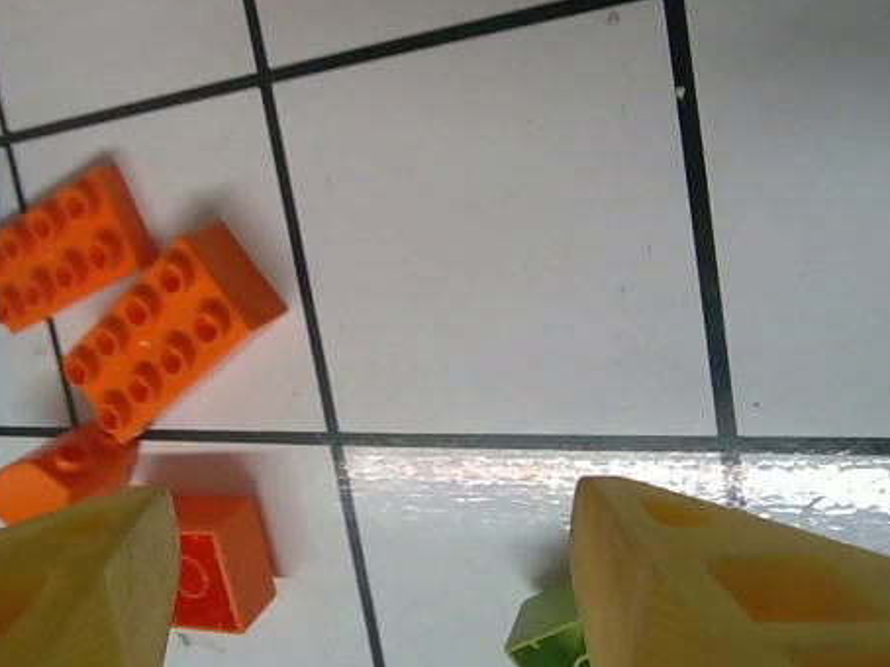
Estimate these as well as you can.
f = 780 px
- Compute the lateral displacement of the green brick near (561, 652) from the center of the fingertips. Answer in cm.
- 4.7 centimetres right
- How far ahead, along the approach direction, is the green brick near (561, 652) from the gripper fingers (cm)?
- 5.1 centimetres
- In the eye-in-hand camera, how far vertically is the green brick near (561, 652) from the gripper's approach line (cm)?
- 9.5 centimetres down
